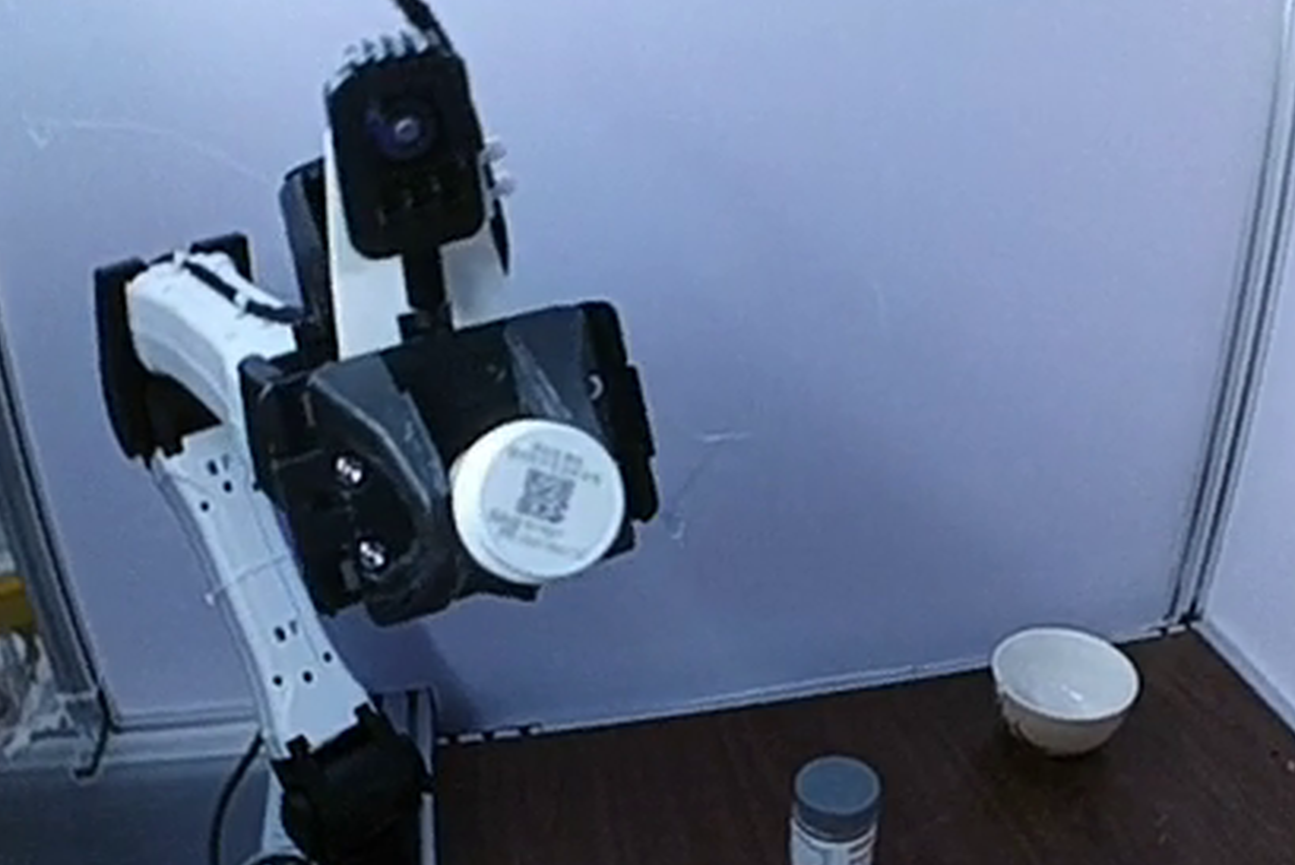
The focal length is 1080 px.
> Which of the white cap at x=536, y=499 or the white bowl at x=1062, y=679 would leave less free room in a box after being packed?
the white bowl
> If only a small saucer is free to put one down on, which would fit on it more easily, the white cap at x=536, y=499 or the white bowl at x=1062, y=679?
the white cap
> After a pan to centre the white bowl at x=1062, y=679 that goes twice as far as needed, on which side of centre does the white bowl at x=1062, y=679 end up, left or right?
left
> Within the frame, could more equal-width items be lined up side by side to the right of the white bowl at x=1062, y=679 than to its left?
no
